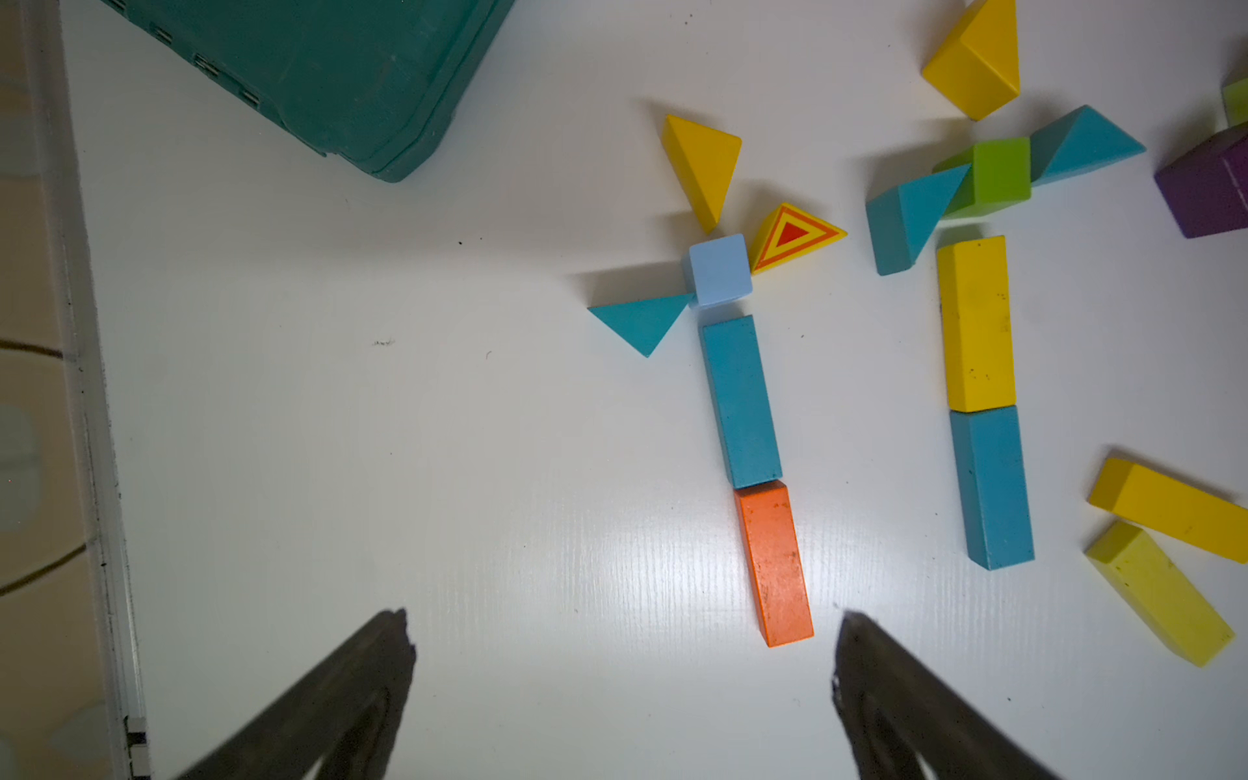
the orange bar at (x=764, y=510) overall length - 3.6 inches
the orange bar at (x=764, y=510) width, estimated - 1.1 inches
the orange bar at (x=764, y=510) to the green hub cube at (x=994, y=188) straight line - 7.9 inches
